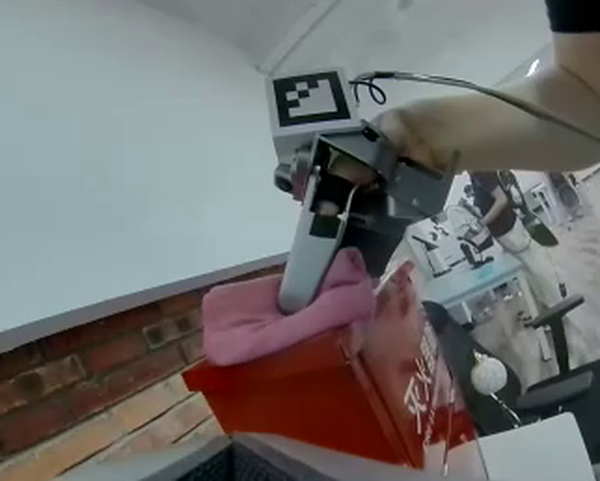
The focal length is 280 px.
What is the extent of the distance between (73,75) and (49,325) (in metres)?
0.62

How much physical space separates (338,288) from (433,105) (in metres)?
0.18

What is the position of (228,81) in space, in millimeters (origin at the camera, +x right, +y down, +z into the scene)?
(-310, -789, 1296)

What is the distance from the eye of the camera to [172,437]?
1.264 feet

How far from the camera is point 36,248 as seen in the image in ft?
0.88

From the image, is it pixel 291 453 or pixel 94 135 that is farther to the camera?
pixel 94 135

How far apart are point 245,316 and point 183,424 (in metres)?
0.38

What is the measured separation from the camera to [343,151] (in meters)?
0.20

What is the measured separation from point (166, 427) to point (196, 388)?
0.26 meters

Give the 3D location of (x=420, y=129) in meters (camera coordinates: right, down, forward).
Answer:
(0.105, -0.096, 0.245)

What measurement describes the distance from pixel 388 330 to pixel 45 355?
49.3 cm

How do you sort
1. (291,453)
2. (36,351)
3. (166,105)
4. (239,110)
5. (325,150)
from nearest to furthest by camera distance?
(291,453)
(325,150)
(36,351)
(166,105)
(239,110)

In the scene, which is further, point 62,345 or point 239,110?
point 239,110

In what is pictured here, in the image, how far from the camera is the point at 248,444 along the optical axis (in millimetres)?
84

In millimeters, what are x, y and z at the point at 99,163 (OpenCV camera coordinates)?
(-356, -160, 436)

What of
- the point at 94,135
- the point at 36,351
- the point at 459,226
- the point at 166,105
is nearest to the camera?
the point at 36,351

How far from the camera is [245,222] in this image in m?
0.69

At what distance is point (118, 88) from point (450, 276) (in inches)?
116.86

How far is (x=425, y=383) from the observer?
30.2cm

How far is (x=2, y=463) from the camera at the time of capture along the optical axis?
0.531 feet

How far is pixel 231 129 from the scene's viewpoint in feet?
3.17

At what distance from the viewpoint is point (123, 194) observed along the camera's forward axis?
0.44 metres
